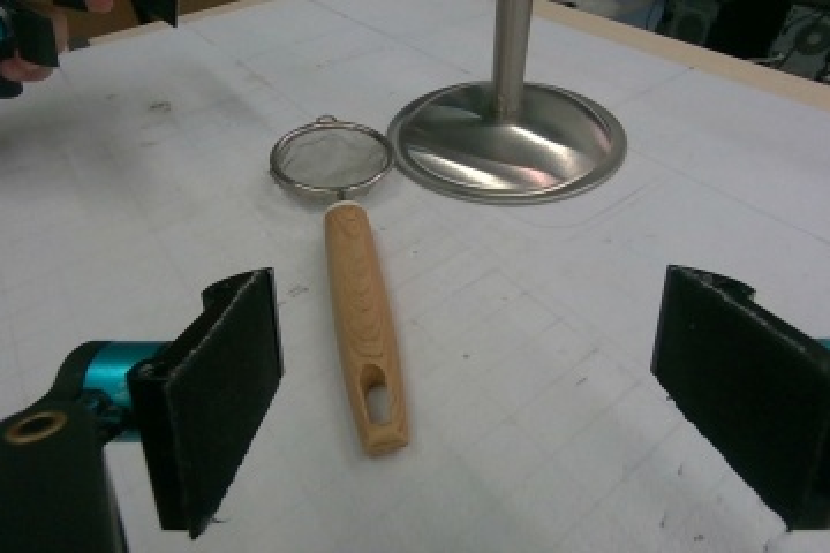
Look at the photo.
Before the grasp: does the wooden handle fit within a 0.04 m grip aperture? True or false?

true

How far is the small strainer at [330, 157] from me, looking through this camera? Measure in m.

It's roughly 0.307 m from the lens.

Tell me the distance from the camera to the wooden handle. Measure in m.

Roughly 0.204 m from the viewpoint.

